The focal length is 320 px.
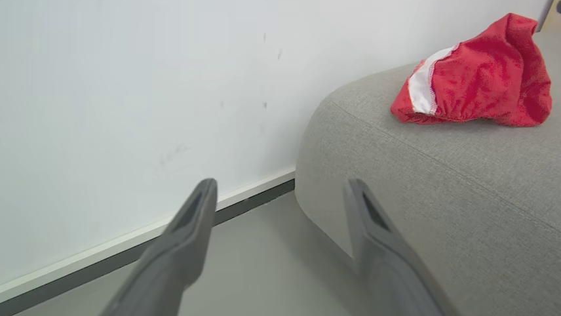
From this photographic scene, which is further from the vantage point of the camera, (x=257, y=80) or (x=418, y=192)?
(x=257, y=80)

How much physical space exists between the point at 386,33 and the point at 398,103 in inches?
15.06

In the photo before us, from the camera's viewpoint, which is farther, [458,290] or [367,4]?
[367,4]

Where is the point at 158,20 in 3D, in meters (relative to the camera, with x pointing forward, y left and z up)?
(0.454, 0.169, 0.192)

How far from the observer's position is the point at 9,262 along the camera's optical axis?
1.589ft

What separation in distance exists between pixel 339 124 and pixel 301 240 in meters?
0.293

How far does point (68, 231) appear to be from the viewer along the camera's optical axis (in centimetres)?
52.0

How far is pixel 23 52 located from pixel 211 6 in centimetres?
25.3

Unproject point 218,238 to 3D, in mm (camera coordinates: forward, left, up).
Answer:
(666, 130, -172)

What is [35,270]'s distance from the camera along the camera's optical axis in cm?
51.5

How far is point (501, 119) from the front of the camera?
0.395 m

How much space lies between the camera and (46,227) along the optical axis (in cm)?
49.6

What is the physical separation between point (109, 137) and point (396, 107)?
42.4 cm

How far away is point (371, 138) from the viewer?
17.65 inches

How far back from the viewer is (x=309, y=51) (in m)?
0.637

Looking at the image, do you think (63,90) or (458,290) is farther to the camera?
(63,90)

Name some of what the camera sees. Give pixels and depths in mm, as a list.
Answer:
- seat (546, 202): 319 mm

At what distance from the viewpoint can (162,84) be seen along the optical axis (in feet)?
1.638
